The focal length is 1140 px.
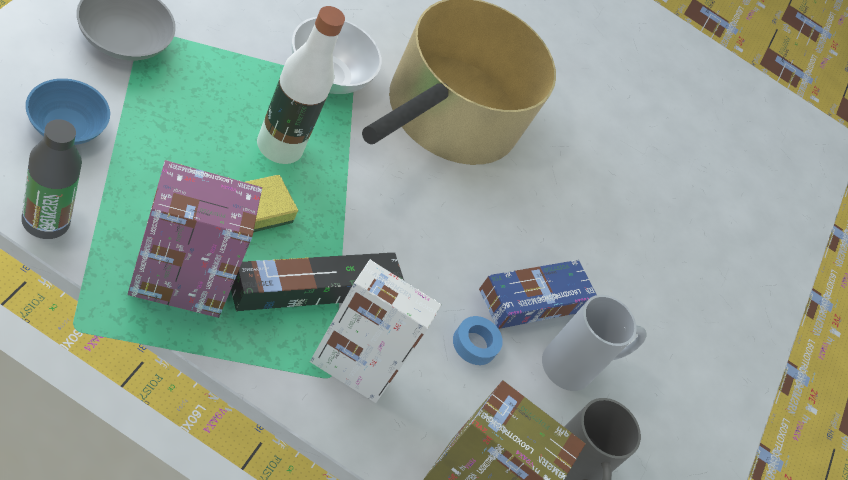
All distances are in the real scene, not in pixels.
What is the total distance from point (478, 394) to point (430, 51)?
53.1 cm

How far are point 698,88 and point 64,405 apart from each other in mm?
1413

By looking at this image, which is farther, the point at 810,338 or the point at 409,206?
the point at 810,338

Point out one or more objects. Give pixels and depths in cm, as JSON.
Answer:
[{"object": "pot", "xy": [476, 70], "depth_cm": 163.7}]

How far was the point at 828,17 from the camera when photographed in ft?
12.266

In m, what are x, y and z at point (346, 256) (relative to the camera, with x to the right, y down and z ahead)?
(-0.090, 0.019, 1.321)

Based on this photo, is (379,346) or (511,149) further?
(511,149)

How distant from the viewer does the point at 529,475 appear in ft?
3.701

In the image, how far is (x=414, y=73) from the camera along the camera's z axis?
1469 millimetres

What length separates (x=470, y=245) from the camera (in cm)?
145.1

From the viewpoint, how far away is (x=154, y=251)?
3.839ft

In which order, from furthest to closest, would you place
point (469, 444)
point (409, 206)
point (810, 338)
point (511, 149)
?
point (810, 338) → point (511, 149) → point (409, 206) → point (469, 444)

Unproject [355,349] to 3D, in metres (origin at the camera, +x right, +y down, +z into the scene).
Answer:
(-0.073, 0.117, 1.218)

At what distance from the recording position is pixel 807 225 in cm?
170.6

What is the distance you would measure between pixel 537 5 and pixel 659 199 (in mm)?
380

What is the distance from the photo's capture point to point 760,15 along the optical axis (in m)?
3.605

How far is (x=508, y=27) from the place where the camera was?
157.4 cm

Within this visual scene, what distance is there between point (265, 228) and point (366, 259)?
12.8 centimetres
